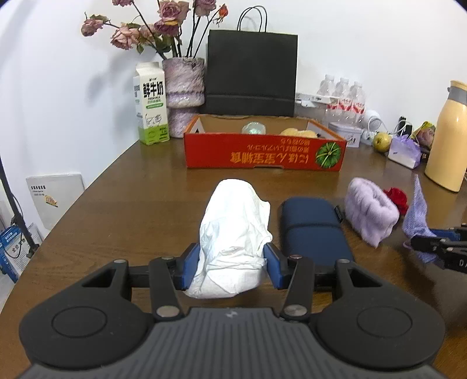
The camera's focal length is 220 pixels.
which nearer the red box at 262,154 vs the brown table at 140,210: brown table
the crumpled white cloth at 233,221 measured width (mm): 46
